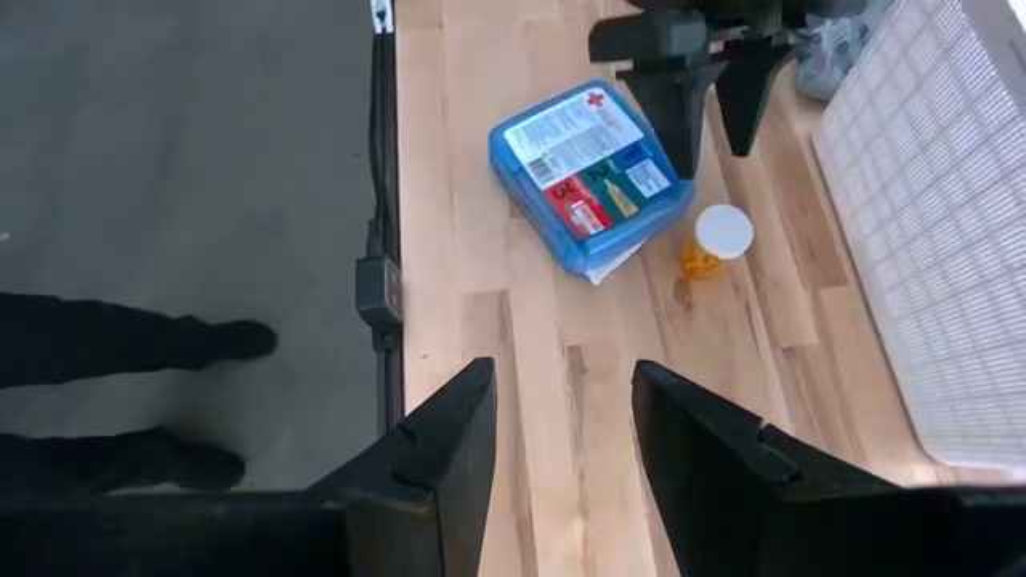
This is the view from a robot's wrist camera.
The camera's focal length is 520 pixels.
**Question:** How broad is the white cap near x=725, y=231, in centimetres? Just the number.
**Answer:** 4.5

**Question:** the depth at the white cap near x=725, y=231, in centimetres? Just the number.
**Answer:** 41.4

